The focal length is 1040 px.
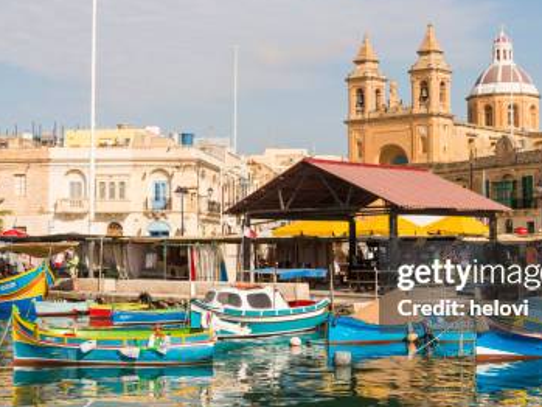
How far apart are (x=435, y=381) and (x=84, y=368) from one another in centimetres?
1018

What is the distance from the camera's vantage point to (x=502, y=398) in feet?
81.7

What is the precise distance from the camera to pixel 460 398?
82.0 ft

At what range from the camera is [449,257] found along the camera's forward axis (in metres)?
41.1

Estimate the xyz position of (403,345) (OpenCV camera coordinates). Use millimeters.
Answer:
(4395, 4728, 34707)

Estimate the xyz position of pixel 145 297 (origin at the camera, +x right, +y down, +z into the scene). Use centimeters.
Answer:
(-586, 438, 4883)

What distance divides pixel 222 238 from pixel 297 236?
4.38 m

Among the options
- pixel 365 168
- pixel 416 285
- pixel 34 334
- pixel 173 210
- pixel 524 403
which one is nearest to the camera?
pixel 524 403

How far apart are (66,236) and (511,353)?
3102 cm

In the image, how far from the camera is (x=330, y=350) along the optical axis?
3451 cm

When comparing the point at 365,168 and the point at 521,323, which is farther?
the point at 365,168

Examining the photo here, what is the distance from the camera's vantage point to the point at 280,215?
45.7 metres

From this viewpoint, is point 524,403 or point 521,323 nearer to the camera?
point 524,403

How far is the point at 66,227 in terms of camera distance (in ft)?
257

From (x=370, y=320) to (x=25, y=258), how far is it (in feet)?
119

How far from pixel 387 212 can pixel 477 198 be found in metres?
5.89

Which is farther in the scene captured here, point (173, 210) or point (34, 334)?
point (173, 210)

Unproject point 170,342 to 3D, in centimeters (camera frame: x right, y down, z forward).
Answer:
(-295, 407, 3069)

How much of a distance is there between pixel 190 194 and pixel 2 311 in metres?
30.0

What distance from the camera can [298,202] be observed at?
156ft

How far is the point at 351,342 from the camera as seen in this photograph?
35.0 meters

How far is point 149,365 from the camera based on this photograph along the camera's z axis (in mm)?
30580

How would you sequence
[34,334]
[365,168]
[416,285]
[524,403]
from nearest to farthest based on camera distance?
[524,403] < [34,334] < [416,285] < [365,168]
